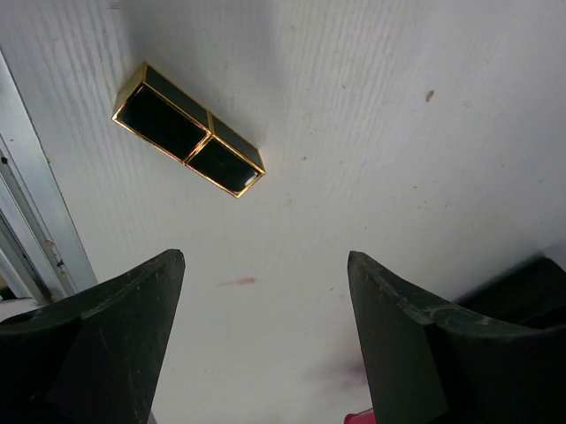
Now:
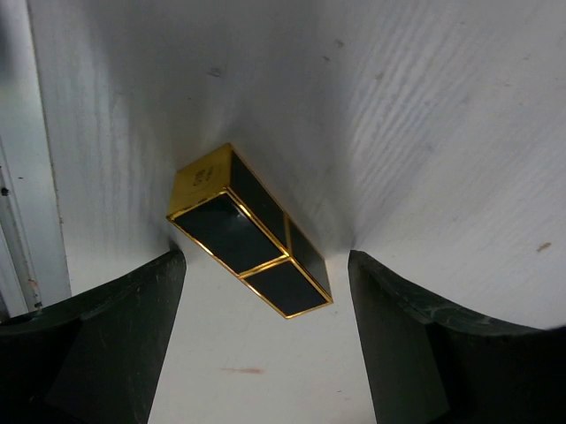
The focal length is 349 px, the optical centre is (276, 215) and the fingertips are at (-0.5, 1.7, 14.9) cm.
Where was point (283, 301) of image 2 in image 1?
[226, 179]
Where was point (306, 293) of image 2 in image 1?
[241, 168]
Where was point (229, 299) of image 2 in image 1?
[198, 206]
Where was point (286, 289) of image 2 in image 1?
[224, 167]
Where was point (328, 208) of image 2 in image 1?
[239, 100]
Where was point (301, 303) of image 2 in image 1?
[241, 178]
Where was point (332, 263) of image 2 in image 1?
[266, 151]
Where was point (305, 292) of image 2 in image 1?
[240, 167]
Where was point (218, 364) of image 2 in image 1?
[216, 279]
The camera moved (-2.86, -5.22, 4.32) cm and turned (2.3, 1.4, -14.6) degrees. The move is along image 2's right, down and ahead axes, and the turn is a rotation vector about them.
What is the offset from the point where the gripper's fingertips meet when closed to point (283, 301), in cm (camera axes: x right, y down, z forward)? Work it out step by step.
In image 1: (226, 179)
Lens distortion: small
Corrected for the turn = (226, 179) rotated by (-2.3, -1.4, 14.6) degrees = (227, 180)
Disparity in y = 180 - 301 = -121 px
Pixels from centre = 180 - 215 = -35 px
Depth = (focal length * move down - pixels from centre * move ahead) / disparity = (349 * (-5.22) - (-35) * 4.32) / (-121) = (-1821.78 - (-151.2)) / (-121) = -1670.58 / (-121) = 13.8 cm
Right of the camera = (x - centre x) * depth / focal length = (283 - 276) * 13.8 / 349 = 0.3 cm
Down from the camera = (y - centre y) * depth / focal length = (301 - 215) * 13.8 / 349 = 3.4 cm
From the fingertips = (right, down, depth) - fingertips = (0.3, 3.4, 13.8) - (-0.5, 1.7, 14.9) = (0.8, 1.7, -1.1) cm
Would closing now pinch that exact spot? yes
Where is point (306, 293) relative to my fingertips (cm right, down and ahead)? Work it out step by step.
In image 1: (241, 168)
Lens distortion: small
Corrected for the turn = (241, 168) rotated by (-2.3, -1.4, 14.6) degrees = (244, 174)
Disparity in y = 174 - 293 = -119 px
Pixels from centre = 174 - 215 = -41 px
Depth = (focal length * move down - pixels from centre * move ahead) / disparity = (349 * (-5.22) - (-41) * 4.32) / (-119) = (-1821.78 - (-177.12)) / (-119) = -1644.66 / (-119) = 13.8 cm
Right of the camera = (x - centre x) * depth / focal length = (306 - 276) * 13.8 / 349 = 1.2 cm
Down from the camera = (y - centre y) * depth / focal length = (293 - 215) * 13.8 / 349 = 3.1 cm
From the fingertips = (right, down, depth) - fingertips = (1.2, 3.1, 13.8) - (-0.5, 1.7, 14.9) = (1.7, 1.4, -1.1) cm
Would closing now pinch that exact spot? yes
